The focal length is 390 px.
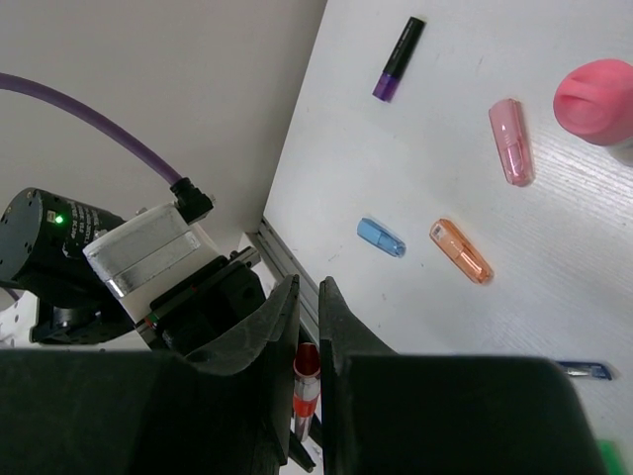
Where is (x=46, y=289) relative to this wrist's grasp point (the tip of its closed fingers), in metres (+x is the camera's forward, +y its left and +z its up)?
(0.077, 0.158, -0.013)

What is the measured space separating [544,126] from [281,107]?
0.543m

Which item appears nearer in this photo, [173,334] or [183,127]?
[173,334]

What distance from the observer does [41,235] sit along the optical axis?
8.13 inches

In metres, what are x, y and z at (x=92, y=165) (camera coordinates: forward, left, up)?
(0.674, 0.408, 0.121)

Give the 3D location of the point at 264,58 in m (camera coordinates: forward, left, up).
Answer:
(0.723, 0.113, 0.329)

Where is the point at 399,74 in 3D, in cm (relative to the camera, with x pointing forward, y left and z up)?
(50.7, -9.7, 21.0)

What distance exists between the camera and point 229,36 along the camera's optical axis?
26.65 inches

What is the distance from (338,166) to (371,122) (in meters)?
0.092

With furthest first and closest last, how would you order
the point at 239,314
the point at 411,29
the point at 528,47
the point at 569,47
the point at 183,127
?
1. the point at 183,127
2. the point at 411,29
3. the point at 528,47
4. the point at 569,47
5. the point at 239,314

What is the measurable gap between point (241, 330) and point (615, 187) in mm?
335

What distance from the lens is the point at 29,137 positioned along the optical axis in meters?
0.607

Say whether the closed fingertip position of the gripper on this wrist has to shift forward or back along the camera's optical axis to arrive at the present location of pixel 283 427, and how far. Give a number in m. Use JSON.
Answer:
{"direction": "back", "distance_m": 0.069}

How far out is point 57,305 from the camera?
0.245 metres

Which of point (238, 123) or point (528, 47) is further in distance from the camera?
point (238, 123)

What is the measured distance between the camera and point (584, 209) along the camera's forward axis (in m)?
0.324

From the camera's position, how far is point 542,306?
1.140 feet

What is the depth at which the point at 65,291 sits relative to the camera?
23.3 centimetres

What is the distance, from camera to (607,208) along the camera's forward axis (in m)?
0.309

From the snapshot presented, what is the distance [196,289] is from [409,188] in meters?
0.339

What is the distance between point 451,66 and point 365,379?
48.1 centimetres

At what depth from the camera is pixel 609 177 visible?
30.9 centimetres

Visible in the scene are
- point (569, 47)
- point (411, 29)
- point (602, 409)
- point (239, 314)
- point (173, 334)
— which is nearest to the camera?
point (173, 334)

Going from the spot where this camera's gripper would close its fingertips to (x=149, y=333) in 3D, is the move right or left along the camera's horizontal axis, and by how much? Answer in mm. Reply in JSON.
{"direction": "left", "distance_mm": 87}

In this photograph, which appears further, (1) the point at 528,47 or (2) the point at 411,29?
(2) the point at 411,29

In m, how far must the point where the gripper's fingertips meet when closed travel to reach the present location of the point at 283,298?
0.034

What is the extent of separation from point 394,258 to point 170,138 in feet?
1.572
